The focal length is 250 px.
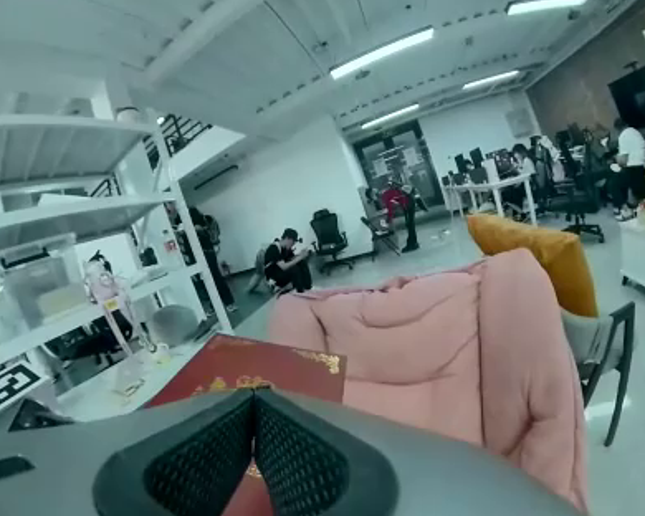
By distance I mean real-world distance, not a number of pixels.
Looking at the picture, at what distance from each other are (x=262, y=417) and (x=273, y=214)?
460.5 cm

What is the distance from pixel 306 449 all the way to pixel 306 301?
51.6cm

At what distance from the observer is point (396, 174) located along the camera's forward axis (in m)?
4.723

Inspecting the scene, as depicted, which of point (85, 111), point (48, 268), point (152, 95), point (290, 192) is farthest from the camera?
point (290, 192)

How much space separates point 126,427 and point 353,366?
0.472 metres

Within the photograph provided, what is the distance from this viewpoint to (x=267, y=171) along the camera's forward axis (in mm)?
4427

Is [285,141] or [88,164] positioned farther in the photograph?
[285,141]

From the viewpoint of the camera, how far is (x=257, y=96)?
320.8 cm

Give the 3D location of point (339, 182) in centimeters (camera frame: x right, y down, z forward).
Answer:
(33.0, -131.2, 437.2)

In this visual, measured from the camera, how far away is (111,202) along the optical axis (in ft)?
2.766

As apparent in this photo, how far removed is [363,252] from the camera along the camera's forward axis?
453.9 centimetres

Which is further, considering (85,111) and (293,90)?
(293,90)

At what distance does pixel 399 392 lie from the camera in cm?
42.0

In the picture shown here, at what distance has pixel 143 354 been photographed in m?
1.045

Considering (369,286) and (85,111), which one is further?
(85,111)

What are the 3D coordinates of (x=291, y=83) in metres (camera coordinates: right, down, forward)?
(-0.343, -2.633, 3.337)

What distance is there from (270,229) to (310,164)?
1.388m

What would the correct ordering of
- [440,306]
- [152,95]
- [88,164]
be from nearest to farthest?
[440,306] → [88,164] → [152,95]

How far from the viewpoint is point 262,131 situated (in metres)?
3.863

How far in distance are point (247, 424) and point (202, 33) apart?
2599mm

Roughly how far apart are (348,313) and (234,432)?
0.450 meters

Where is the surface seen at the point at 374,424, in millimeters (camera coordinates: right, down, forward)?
(22, 62, 86)

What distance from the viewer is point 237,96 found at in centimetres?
293.1
